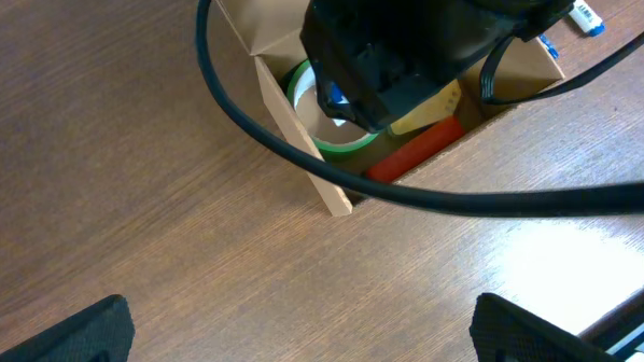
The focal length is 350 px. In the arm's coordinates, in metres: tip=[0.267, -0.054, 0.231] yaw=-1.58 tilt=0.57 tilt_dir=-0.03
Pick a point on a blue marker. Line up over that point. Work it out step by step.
Blue marker: at (591, 24)
Spot straight below the gripper: (302, 251)
Error right in the picture ~ 0.294 m
Error up in the picture ~ 0.231 m
Picture right, in the arm's axes = (cos(yaw), sin(yaw)) = (cos(-1.58), sin(-1.58)) = (-0.009, -1.000)
Picture up, in the arm's axes = (-sin(yaw), cos(yaw)) = (1.000, -0.009)
Move = error right * picture right + error up * picture up = 0.294 * (-0.009, -1.000) + 0.231 * (1.000, -0.009) = (0.228, -0.296) m
Target = tip + move = (0.267, -0.054) + (0.228, -0.296) = (0.495, -0.350) m
Length of the move = sqrt(0.228**2 + (-0.296)**2) = 0.374 m
Lined up before moving (within 0.02 m)? 0.374 >= 0.02, so no
